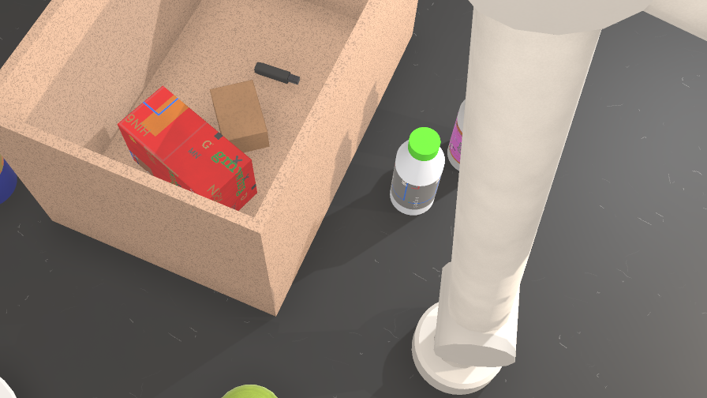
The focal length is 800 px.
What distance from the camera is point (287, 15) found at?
3.159 ft

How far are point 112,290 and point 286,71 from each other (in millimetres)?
308

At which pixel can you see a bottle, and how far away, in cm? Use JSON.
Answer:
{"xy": [417, 172], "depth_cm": 77.9}

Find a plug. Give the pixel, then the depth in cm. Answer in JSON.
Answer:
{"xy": [275, 73], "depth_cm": 91.3}

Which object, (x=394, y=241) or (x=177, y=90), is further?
(x=177, y=90)

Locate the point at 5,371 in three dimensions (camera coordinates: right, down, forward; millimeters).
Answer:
(-338, 167, 778)

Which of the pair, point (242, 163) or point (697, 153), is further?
point (697, 153)

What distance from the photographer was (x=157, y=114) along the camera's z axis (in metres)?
0.81

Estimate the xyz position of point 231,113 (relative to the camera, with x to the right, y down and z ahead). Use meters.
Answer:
(-0.131, -0.092, 0.862)

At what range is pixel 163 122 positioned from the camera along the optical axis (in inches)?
31.70

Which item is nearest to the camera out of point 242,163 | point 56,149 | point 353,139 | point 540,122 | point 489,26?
point 489,26

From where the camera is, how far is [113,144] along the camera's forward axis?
882mm

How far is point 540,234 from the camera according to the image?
85.7 cm

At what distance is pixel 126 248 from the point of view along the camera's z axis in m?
0.82

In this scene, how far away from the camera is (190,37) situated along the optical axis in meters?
0.94

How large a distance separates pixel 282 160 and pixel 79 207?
0.737 ft

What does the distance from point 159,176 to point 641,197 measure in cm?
52.0

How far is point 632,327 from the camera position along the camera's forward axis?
2.682ft

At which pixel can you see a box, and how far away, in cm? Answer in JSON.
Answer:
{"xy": [241, 115], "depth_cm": 86.2}

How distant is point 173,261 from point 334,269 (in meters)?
0.16
